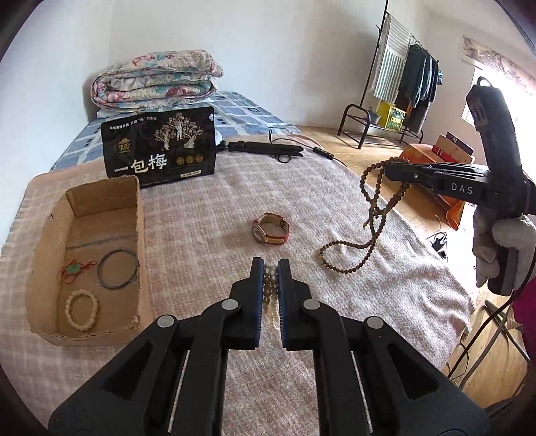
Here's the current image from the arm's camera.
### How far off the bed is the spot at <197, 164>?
about 3.0 centimetres

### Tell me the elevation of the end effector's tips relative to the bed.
about 13.6 centimetres

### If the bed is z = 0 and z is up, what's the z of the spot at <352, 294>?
about 0.0 centimetres

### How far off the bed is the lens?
about 24.7 centimetres

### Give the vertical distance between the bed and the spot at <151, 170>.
about 3.5 centimetres

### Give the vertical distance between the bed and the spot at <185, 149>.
about 6.3 centimetres

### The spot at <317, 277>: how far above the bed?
about 0.0 centimetres

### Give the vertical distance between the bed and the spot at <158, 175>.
about 2.3 centimetres

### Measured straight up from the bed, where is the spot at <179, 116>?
about 13.3 centimetres

